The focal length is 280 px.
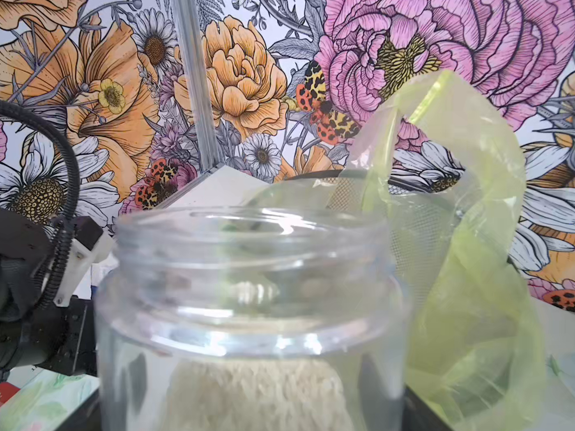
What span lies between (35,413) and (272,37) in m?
0.705

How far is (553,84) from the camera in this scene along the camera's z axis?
15.59 inches

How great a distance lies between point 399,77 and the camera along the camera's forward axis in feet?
1.562

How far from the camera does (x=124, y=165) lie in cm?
60.1

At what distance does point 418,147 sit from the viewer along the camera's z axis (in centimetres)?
51.8

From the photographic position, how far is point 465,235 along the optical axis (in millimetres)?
258

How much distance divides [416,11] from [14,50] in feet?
1.968

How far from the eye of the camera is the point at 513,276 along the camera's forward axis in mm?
215

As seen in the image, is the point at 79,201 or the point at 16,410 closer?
the point at 16,410

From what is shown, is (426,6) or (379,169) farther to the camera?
(426,6)

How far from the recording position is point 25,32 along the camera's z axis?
1.272ft

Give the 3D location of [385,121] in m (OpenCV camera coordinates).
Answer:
(0.092, -0.083, 0.284)

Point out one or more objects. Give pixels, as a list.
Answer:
- jar (249, 293)

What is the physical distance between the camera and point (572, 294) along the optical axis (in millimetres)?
520

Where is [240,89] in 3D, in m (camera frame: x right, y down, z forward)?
(-0.116, -0.276, 0.652)

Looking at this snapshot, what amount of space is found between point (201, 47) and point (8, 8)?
1.179 feet

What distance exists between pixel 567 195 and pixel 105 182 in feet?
2.672

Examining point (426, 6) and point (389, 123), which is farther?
point (426, 6)
